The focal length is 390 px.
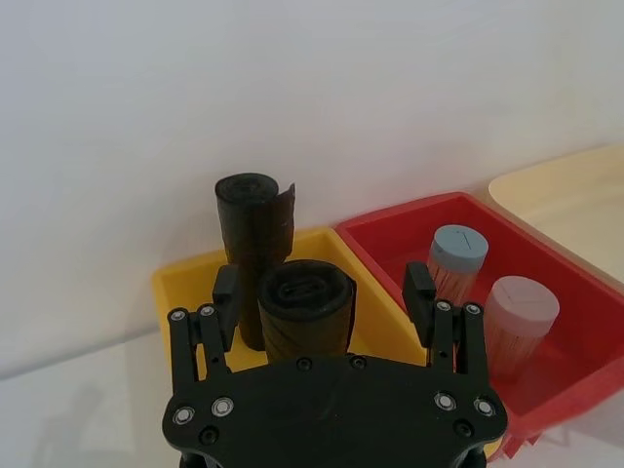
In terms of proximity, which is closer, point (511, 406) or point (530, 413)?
point (530, 413)

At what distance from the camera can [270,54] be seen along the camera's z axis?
0.289 m

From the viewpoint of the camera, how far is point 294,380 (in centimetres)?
11.5

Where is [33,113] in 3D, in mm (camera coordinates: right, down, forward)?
(-182, -80, 249)

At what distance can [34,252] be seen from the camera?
30.2cm

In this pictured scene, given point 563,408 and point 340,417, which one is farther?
point 563,408

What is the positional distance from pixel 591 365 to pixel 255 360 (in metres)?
0.313

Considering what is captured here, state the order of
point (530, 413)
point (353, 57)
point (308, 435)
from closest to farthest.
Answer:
point (308, 435), point (530, 413), point (353, 57)

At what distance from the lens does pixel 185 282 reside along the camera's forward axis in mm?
364

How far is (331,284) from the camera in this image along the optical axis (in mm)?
205

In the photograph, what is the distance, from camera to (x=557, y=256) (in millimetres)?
381

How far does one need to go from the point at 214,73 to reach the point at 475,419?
0.270 meters

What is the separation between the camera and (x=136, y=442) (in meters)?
0.301

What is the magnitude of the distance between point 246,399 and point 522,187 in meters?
0.529

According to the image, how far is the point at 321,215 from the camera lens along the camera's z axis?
1.352 feet

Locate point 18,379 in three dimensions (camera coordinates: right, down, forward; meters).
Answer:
(-0.259, 0.128, 0.336)

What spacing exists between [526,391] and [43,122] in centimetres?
43.8

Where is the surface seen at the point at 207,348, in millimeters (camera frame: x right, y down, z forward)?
(-38, 41, 139)

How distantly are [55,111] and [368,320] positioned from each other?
0.964 ft

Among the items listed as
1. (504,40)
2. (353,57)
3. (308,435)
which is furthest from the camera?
(504,40)

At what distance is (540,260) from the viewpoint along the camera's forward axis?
0.394m

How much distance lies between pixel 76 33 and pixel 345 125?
22.0 centimetres

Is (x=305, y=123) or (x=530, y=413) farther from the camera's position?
(x=305, y=123)
